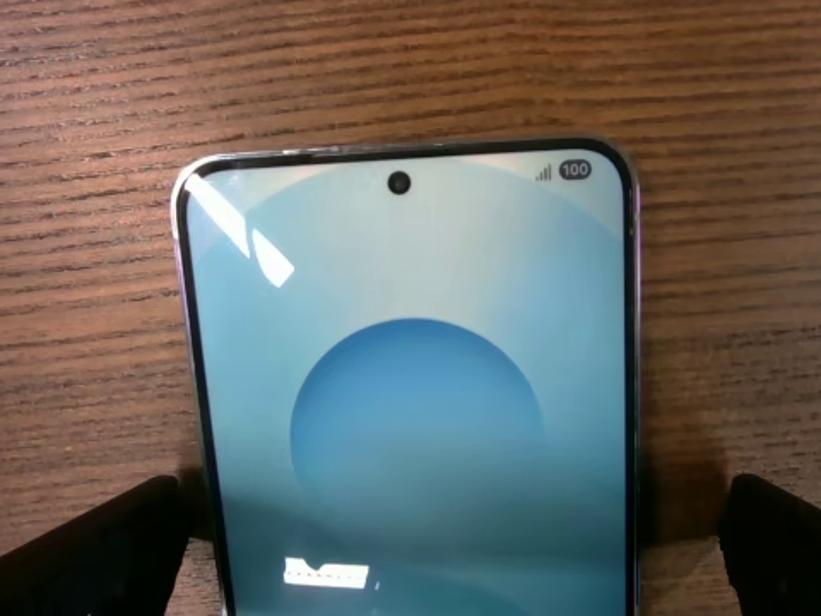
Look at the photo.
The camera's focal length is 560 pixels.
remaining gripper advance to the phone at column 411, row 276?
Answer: 0.010 meters
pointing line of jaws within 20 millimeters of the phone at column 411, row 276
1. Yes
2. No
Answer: 2.
